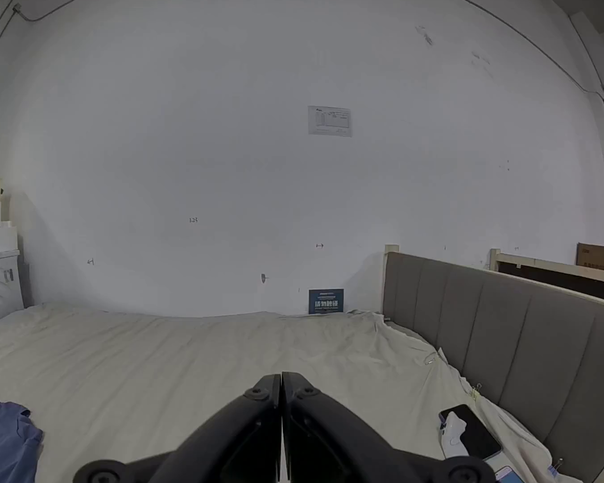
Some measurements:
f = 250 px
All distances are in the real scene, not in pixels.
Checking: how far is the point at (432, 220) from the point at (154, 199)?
Looks like 146 cm.

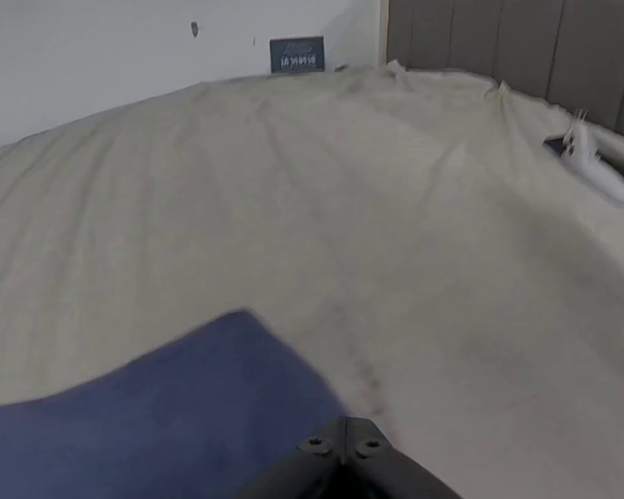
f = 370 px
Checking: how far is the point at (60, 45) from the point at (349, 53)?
Looks like 89 cm.

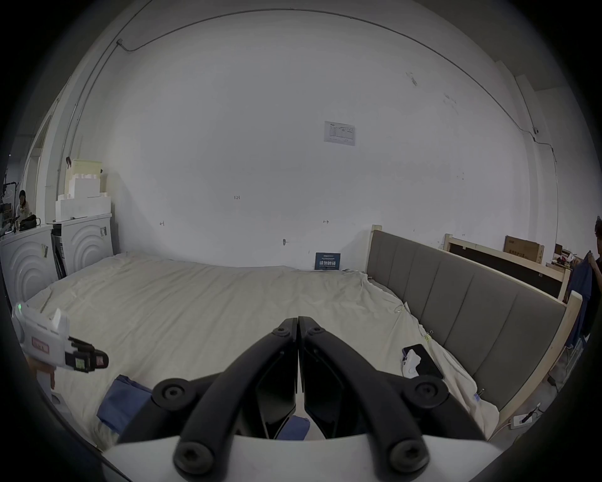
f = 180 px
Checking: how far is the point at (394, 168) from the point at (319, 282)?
Looks like 98 cm.

